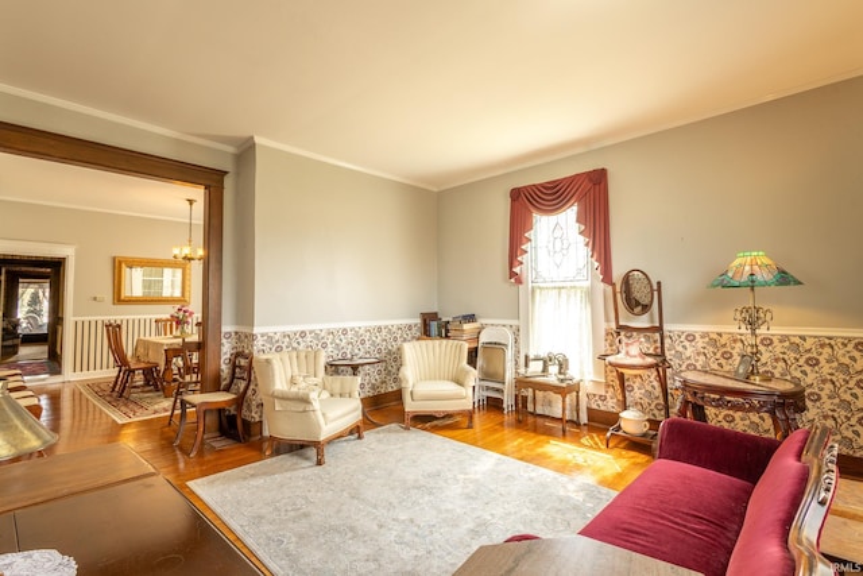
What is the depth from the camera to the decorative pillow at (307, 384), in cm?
375.4
